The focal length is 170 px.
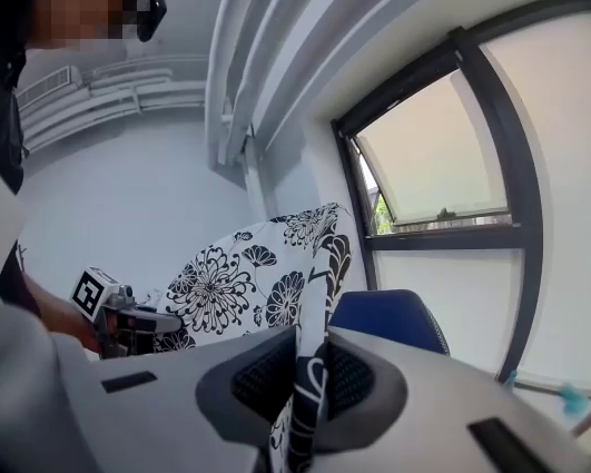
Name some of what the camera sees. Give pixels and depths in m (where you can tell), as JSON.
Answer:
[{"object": "fabric", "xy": [307, 393]}, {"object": "cushion", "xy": [236, 278], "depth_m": 0.246}]

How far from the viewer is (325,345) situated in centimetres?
7.9

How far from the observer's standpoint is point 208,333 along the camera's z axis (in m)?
0.229

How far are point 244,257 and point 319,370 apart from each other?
189 millimetres

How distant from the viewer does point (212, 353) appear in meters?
0.069

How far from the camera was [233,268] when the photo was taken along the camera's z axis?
0.249 meters

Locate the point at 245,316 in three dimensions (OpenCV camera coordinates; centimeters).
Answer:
(-7.4, 11.6, 22.9)

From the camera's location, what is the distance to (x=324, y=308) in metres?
0.091

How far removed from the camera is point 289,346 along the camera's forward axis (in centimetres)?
8.9

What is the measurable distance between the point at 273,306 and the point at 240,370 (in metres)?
0.160

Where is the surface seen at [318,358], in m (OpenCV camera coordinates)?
(0.011, 0.062, 0.073)

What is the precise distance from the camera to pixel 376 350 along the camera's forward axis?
2.69 inches

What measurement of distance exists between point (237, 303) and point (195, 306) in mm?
76

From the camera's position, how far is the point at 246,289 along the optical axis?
0.239m
